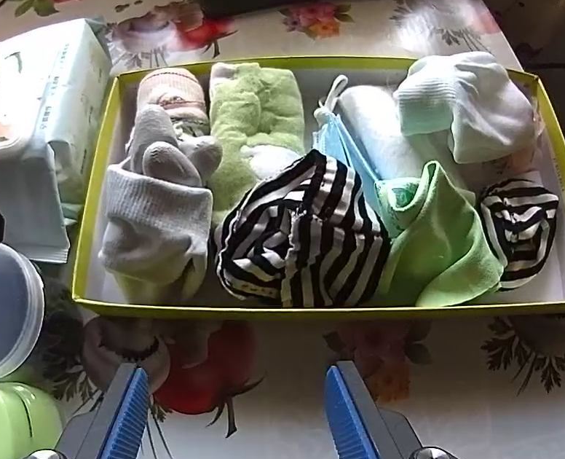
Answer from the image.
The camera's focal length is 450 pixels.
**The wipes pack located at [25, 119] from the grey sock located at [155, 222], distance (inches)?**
4.2

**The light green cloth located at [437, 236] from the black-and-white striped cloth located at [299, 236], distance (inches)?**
2.7

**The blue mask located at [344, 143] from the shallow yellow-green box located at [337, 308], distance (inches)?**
3.5

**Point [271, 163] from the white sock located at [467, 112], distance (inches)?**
4.2

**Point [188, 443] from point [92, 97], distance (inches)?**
8.6

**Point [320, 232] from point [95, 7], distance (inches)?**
12.6

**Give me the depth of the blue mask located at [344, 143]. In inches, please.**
9.5

